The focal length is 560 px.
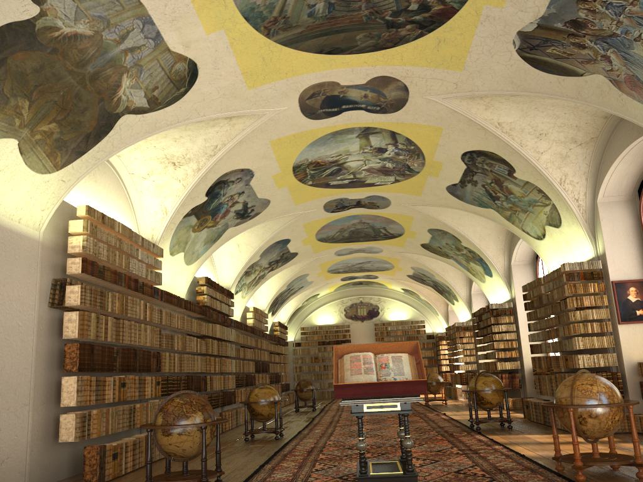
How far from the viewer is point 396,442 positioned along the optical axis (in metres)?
12.3

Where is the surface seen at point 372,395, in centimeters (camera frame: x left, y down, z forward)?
(-69, 194, 755)

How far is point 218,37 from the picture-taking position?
366 inches

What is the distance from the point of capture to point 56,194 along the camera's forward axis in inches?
377

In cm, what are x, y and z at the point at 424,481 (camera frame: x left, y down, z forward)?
(-144, 322, 781)

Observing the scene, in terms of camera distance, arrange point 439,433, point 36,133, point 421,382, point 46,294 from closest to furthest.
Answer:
point 421,382 < point 36,133 < point 46,294 < point 439,433

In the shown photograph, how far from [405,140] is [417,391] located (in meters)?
8.49

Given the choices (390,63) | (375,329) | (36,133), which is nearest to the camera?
(36,133)

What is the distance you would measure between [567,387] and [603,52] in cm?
528

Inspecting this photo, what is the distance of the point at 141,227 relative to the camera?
14045 millimetres

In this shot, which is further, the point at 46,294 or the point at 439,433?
the point at 439,433

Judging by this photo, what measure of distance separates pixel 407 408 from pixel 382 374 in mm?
587

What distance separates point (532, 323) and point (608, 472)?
327 inches

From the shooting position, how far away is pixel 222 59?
32.4 ft

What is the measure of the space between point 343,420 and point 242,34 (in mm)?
13333

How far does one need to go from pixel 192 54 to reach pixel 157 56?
2.09 feet

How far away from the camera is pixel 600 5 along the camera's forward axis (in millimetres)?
8059

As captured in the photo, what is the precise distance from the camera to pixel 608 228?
1311 centimetres

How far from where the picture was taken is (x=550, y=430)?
43.3 ft

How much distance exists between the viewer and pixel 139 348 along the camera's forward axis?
13583 millimetres

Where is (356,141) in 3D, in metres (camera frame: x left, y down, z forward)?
(-0.93, -2.90, 14.62)
